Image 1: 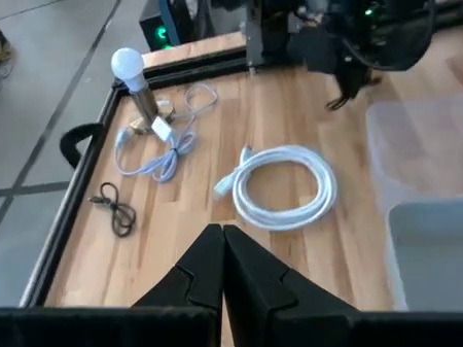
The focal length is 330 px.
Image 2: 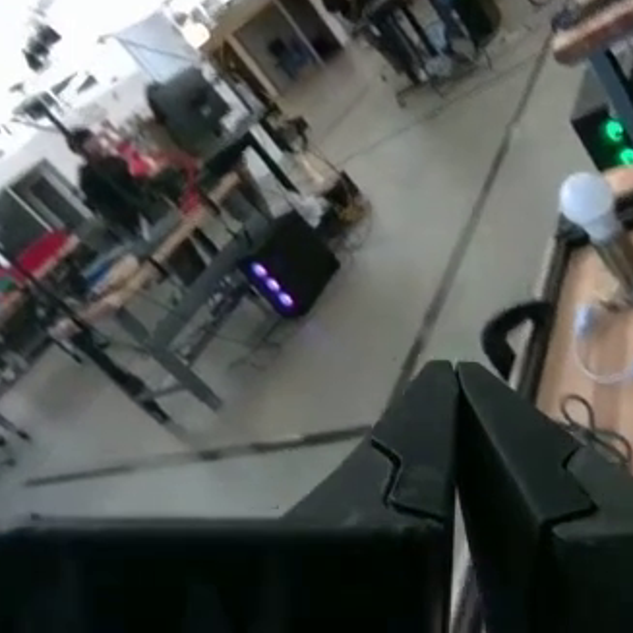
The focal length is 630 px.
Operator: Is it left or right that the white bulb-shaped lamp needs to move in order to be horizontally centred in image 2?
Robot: left
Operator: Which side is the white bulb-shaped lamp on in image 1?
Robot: left
